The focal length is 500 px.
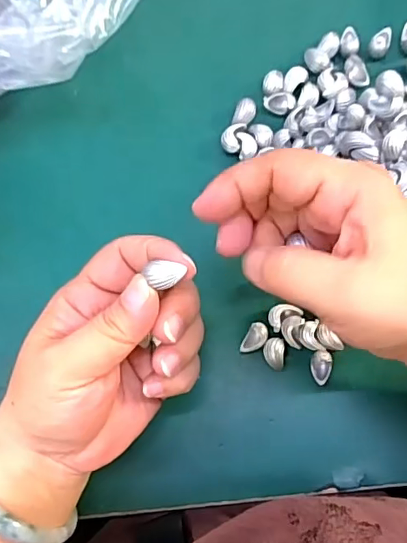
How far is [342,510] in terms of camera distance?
20.4cm

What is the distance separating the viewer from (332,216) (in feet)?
0.68

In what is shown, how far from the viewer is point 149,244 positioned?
226 mm

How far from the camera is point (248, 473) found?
0.935 feet

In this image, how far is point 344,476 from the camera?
0.28 meters

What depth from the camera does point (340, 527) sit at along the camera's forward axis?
19.3 centimetres

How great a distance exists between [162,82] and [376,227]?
8.38 inches

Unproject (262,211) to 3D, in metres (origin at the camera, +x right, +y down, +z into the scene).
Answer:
(0.028, -0.025, 0.242)

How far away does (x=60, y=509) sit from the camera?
237 mm

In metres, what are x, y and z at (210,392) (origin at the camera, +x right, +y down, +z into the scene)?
(0.005, 0.075, 0.294)

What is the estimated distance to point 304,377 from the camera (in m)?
0.29

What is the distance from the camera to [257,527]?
0.23 m

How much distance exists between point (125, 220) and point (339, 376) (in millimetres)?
167

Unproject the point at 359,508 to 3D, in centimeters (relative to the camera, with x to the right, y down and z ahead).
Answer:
(7.0, 10.7, 20.5)
